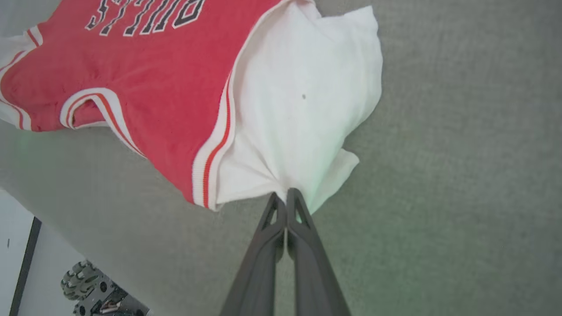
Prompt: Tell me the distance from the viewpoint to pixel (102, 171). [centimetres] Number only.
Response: 25.5

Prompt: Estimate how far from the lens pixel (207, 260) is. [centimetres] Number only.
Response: 19.2

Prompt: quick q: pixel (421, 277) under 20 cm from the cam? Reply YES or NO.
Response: YES

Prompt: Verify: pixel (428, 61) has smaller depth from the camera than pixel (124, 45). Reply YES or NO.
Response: YES

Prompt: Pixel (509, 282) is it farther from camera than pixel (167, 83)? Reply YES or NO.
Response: NO

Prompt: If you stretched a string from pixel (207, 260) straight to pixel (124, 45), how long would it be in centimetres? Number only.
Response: 24.6

